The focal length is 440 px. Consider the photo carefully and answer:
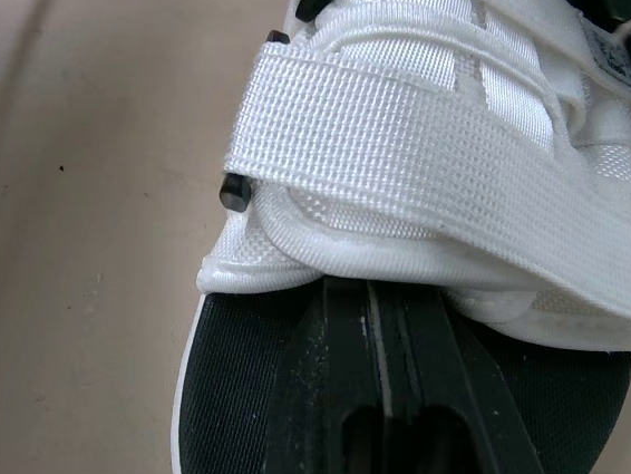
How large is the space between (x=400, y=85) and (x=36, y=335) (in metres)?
0.11

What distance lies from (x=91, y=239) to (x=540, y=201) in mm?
115

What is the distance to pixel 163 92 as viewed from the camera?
15.4cm

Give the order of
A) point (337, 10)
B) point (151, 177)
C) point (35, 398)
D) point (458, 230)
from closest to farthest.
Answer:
point (458, 230), point (337, 10), point (35, 398), point (151, 177)

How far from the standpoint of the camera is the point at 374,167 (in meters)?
0.06

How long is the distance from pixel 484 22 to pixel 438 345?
66 millimetres

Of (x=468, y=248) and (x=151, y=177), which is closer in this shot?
(x=468, y=248)

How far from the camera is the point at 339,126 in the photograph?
0.06 meters

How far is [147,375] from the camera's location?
0.355 feet

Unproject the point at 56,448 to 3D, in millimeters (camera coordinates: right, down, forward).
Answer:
(-58, 48, 101)

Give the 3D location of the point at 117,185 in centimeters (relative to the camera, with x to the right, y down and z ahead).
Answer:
(-6.1, -1.6, 13.5)

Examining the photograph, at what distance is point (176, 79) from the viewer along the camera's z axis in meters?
0.16

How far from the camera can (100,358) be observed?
110 mm

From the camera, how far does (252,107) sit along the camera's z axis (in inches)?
2.62

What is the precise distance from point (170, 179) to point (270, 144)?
3.22 inches

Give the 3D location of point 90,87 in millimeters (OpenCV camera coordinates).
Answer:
(-79, -53, 154)

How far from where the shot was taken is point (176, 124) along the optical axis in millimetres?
147

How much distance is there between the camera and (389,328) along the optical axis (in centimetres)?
6.3

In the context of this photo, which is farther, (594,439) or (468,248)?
(594,439)

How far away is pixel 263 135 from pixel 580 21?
88mm

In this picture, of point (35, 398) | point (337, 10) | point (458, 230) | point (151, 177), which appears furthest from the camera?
point (151, 177)

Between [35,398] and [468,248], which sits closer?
[468,248]

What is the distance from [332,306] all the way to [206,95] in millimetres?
112
